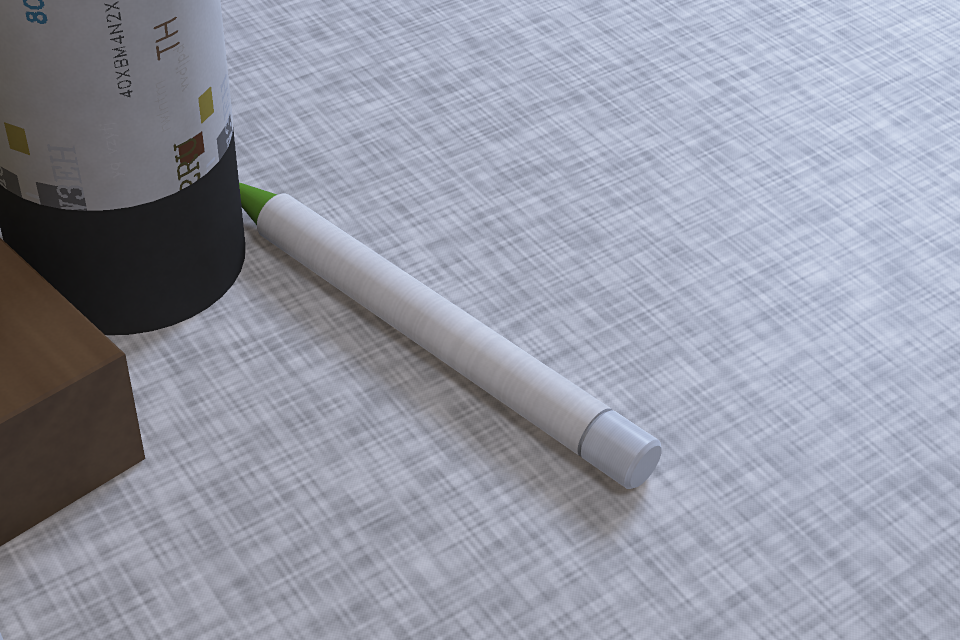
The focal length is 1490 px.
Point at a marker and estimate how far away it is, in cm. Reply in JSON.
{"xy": [457, 338], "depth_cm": 35.4}
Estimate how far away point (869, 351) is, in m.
0.372
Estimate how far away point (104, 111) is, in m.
0.323
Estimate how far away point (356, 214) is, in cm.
40.5
